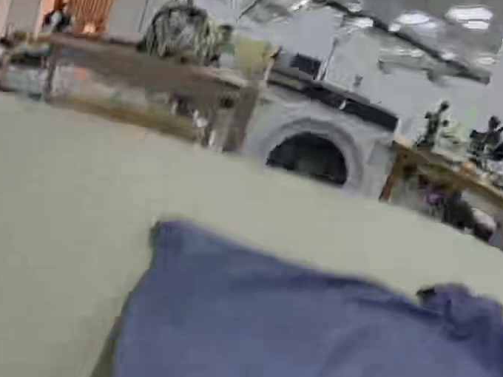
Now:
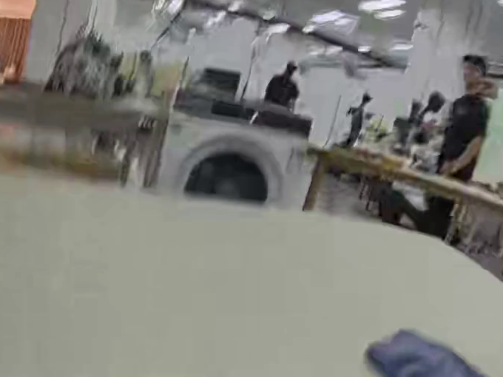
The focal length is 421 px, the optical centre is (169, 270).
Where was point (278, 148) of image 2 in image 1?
[362, 139]
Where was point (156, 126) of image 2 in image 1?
[241, 99]
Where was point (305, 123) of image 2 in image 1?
[391, 118]
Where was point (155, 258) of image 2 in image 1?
[250, 219]
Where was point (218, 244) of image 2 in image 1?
[307, 217]
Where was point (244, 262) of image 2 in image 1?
[332, 238]
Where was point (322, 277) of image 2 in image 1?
[403, 266]
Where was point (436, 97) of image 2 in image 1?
out of view
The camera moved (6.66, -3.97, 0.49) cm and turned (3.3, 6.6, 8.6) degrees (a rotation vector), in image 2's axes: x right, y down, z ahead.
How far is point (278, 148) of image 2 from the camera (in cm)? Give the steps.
Match in image 1: (362, 139)
Lens distortion: too large to triangulate
Estimated depth ≈ 162.5 cm
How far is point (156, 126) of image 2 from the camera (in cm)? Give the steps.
Match in image 1: (241, 99)
Lens distortion: too large to triangulate
Estimated depth ≈ 165.8 cm
